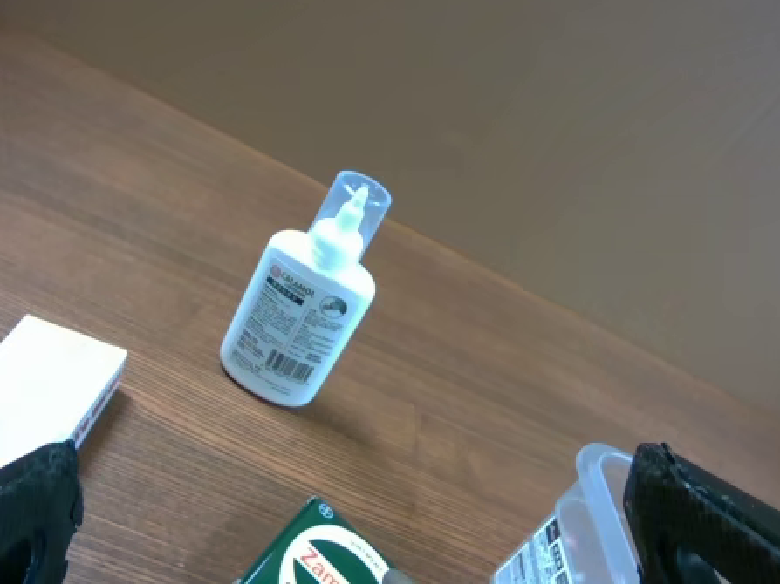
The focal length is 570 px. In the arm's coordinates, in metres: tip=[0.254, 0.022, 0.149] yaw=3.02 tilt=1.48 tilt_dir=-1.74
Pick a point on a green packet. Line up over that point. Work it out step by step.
Green packet: at (318, 555)
Spot straight below the gripper: below the picture
Gap right in the picture ≈ 0.051 m
Gap up in the picture ≈ 0.077 m
Picture right, in the arm's axes = (cos(yaw), sin(yaw)) = (cos(3.02), sin(3.02)) = (-0.993, 0.121)
Picture up, in the arm's axes = (-sin(yaw), cos(yaw)) = (-0.121, -0.993)
Move = gap right × picture right + gap up × picture up = 0.051 × (-0.993, 0.121) + 0.077 × (-0.121, -0.993) = (-0.060, -0.070) m
Target = tip + move = (0.254, 0.022) + (-0.060, -0.070) = (0.194, -0.048) m
Distance to move = √((-0.060)² + (-0.070)²) = 0.092 m
Lined up to begin with (within 0.02 m)? 0.092 ≥ 0.02, so no
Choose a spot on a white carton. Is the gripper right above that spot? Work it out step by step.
White carton: at (28, 403)
Spot straight below the gripper: below the picture
Gap right in the picture ≈ -0.082 m
Gap up in the picture ≈ 0.107 m
Picture right, in the arm's axes = (cos(yaw), sin(yaw)) = (cos(3.02), sin(3.02)) = (-0.993, 0.121)
Picture up, in the arm's axes = (-sin(yaw), cos(yaw)) = (-0.121, -0.993)
Move = gap right × picture right + gap up × picture up = -0.082 × (-0.993, 0.121) + 0.107 × (-0.121, -0.993) = (0.068, -0.116) m
Target = tip + move = (0.254, 0.022) + (0.068, -0.116) = (0.322, -0.094) m
Distance to move = √(0.068² + (-0.116)²) = 0.134 m
Lined up (within 0.02 m)? 0.134 ≥ 0.02, so no
